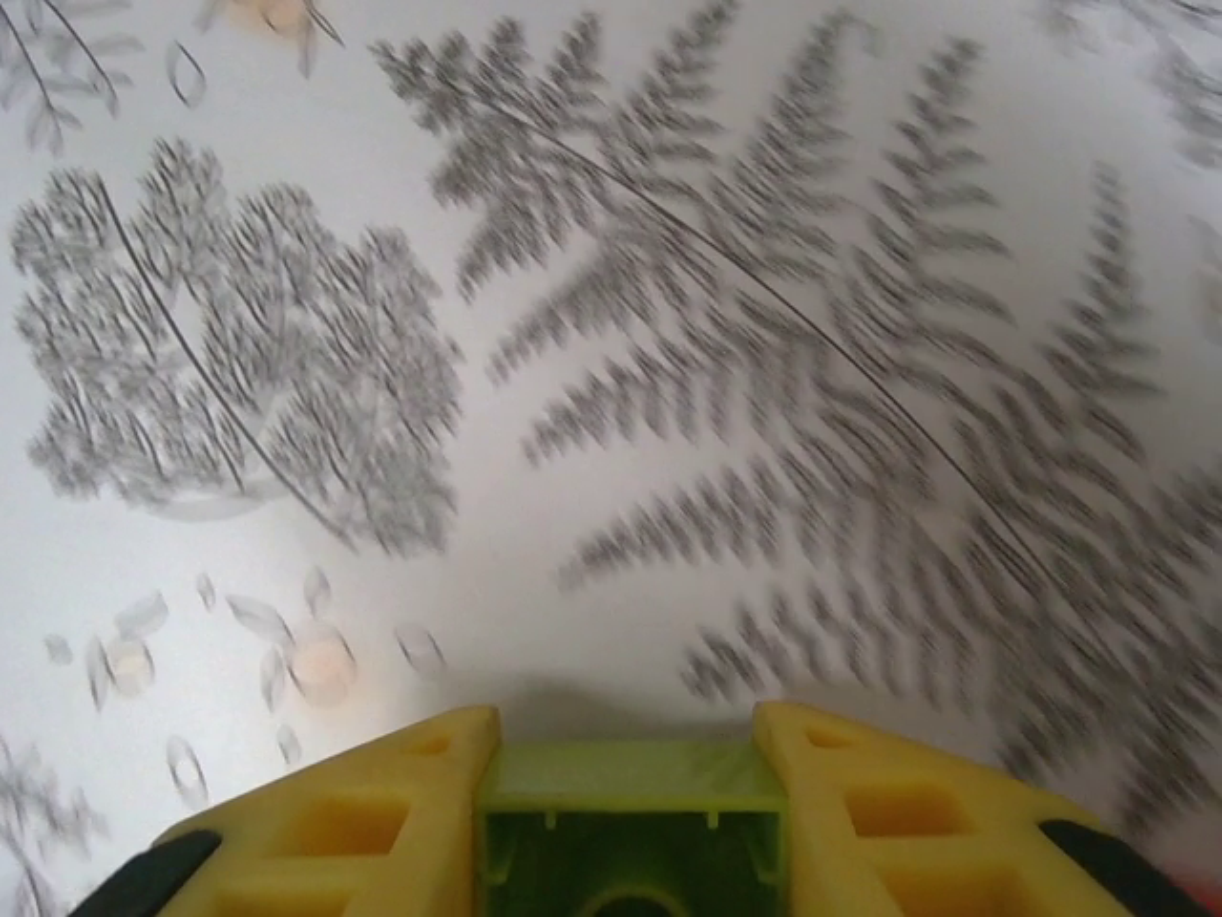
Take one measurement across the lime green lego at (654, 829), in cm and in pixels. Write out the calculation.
Physical span ≈ 3.2 cm
Endpoints: (478, 829), (785, 829)
Span in pixels = 785 − 478 = 307 px
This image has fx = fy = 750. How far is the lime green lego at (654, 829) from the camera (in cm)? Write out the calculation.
Depth = focal length × physical span / span in pixels = 750 × 3.2 / 307 = 7.8 cm
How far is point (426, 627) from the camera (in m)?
0.10
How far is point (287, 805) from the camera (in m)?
0.07
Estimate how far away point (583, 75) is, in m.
0.11
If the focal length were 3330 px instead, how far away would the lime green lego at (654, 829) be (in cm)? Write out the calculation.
Depth = focal length × physical span / span in pixels = 3330 × 3.2 / 307 = 34.7 cm
